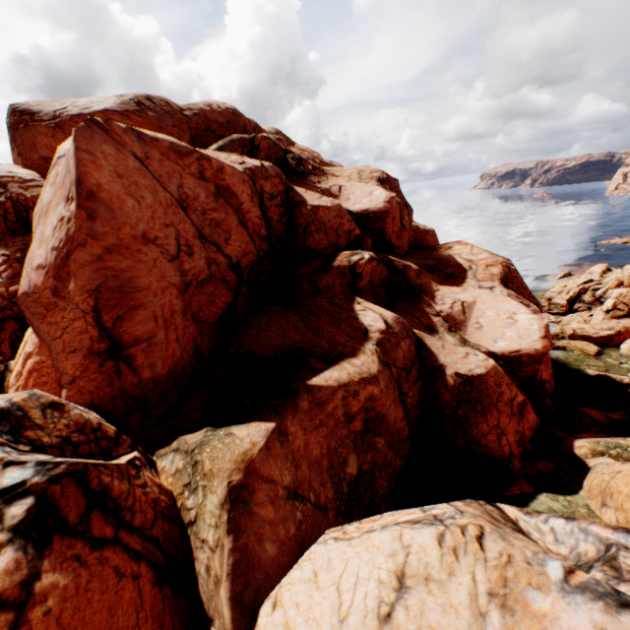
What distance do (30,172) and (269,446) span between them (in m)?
26.4

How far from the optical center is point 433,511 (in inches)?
270

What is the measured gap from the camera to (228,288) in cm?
1844

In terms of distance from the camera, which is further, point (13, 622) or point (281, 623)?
point (281, 623)

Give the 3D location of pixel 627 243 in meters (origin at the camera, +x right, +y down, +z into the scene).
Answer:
(72.12, -16.47, 72.69)

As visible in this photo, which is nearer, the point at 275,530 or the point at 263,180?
the point at 275,530

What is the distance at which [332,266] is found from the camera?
21.2 m

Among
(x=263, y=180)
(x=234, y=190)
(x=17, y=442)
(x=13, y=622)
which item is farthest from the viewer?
(x=263, y=180)

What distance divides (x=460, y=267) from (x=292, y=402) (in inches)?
878

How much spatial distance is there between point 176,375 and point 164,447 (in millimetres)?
3310

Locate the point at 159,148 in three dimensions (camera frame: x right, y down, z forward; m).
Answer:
(-8.20, -8.82, 16.66)

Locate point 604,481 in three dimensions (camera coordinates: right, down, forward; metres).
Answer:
(13.69, 7.88, 14.88)

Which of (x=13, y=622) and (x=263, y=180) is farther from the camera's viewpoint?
(x=263, y=180)

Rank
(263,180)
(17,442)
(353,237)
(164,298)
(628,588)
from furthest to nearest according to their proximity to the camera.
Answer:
(353,237)
(263,180)
(164,298)
(17,442)
(628,588)

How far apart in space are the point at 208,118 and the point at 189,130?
103 inches

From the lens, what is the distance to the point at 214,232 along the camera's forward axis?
18828mm

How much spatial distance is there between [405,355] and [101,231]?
15119mm

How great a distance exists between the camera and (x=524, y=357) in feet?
65.2

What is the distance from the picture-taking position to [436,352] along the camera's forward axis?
18.3 metres

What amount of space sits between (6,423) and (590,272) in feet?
209

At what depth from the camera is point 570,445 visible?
18.9 m

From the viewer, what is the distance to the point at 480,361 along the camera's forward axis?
58.7 feet

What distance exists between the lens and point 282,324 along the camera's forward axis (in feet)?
54.2
